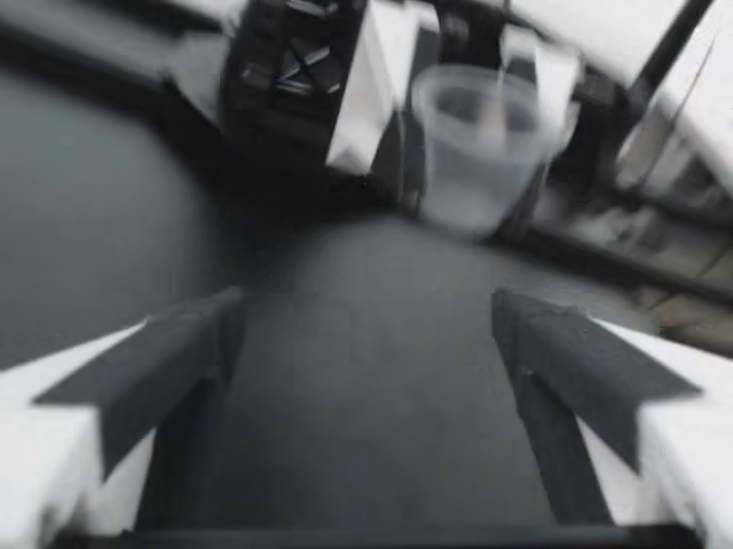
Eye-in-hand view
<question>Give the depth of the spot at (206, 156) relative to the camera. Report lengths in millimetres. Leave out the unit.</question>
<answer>532</answer>
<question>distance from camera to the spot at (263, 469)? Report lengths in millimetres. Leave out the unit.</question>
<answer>339</answer>
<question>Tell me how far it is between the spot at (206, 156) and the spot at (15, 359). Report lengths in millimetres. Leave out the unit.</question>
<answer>235</answer>
